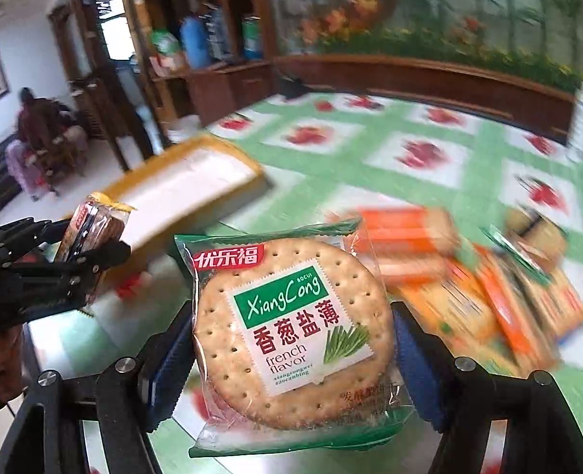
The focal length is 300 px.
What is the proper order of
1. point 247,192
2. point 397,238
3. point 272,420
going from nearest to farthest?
1. point 272,420
2. point 397,238
3. point 247,192

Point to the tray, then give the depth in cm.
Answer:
(189, 182), 44.6 cm

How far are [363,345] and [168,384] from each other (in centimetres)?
6.5

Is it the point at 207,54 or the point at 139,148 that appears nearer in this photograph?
the point at 139,148

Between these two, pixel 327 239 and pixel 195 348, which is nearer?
pixel 195 348

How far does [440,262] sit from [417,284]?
1.02 inches

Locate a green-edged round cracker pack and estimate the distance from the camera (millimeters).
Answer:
[293, 328], 100 millimeters

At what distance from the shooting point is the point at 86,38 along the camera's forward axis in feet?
7.708

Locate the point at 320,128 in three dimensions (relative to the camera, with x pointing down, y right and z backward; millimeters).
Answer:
(-202, 54, -528)

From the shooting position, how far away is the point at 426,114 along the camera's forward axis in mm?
518

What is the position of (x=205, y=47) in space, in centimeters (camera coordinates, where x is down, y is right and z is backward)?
(-117.1, -54.2, -151.9)

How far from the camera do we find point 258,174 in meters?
0.372

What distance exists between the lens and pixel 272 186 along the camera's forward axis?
40.2 cm

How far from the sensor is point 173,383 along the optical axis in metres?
0.079

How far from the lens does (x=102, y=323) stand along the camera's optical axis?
0.868 ft

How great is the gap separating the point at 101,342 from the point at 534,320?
38.1 cm

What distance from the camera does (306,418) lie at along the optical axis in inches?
3.31

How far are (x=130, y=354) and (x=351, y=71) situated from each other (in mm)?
1376

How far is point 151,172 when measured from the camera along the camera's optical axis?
456mm
